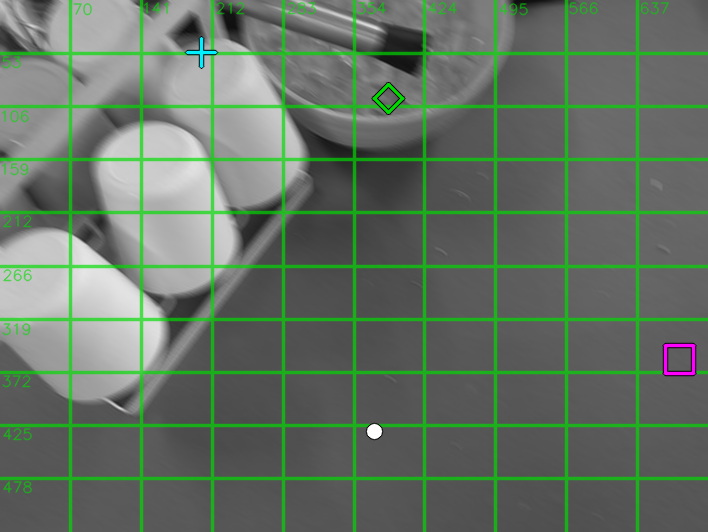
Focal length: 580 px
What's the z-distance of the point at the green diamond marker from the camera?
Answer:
Depth: 18.2 in.
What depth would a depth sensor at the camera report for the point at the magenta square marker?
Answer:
Close to 17.2 in.
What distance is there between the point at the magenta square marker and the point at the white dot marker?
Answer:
About 9.4 in, straight-line.
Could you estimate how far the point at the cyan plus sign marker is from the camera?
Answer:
Close to 13.3 in.
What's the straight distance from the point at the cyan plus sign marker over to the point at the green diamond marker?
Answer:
Looks like 6.7 in.
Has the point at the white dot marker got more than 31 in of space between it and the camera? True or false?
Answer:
false
